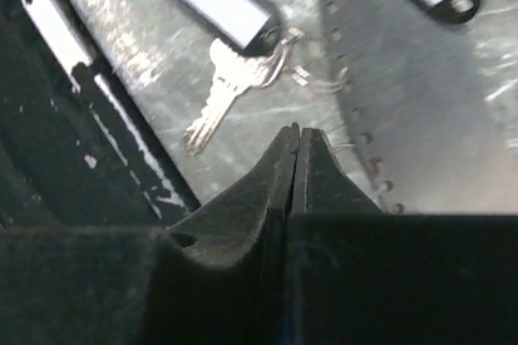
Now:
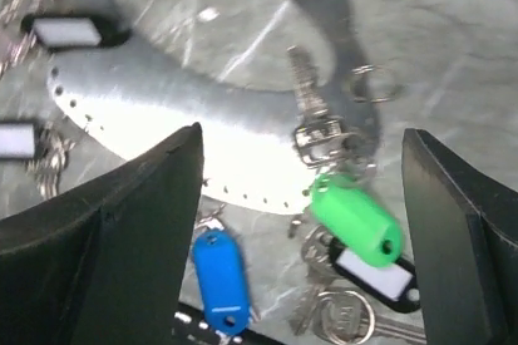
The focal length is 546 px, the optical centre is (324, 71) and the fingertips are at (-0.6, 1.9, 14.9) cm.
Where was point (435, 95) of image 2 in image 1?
out of view
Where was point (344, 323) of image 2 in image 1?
out of view
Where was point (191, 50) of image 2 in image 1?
[505, 91]
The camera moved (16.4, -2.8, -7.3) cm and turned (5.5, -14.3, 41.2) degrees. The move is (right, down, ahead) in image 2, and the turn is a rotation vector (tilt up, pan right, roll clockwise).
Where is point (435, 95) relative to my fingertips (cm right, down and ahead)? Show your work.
In image 1: out of view, so can't triangulate
Depth by eye ≈ 23.0 cm
Right of the camera = (x − centre x) × depth / focal length = (435 − 324) × 23.0 / 546 = 4.7 cm
Down from the camera = (y − centre y) × depth / focal length = (95 − 71) × 23.0 / 546 = 1.0 cm
From the fingertips = (right, down, depth) − fingertips = (4.7, 1.0, 23.0) − (-0.6, 1.9, 14.9) = (5.3, -0.9, 8.1) cm
If I closed now, would that point be between the fingertips? no
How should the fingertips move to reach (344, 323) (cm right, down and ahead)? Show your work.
In image 1: out of view, so can't triangulate
Depth by eye ≈ 24.1 cm
Right of the camera = (x − centre x) × depth / focal length = (344 − 324) × 24.1 / 546 = 0.9 cm
Down from the camera = (y − centre y) × depth / focal length = (323 − 71) × 24.1 / 546 = 11.1 cm
From the fingertips = (right, down, depth) − fingertips = (0.9, 11.1, 24.1) − (-0.6, 1.9, 14.9) = (1.5, 9.2, 9.2) cm
If I closed now, would that point be between the fingertips? no
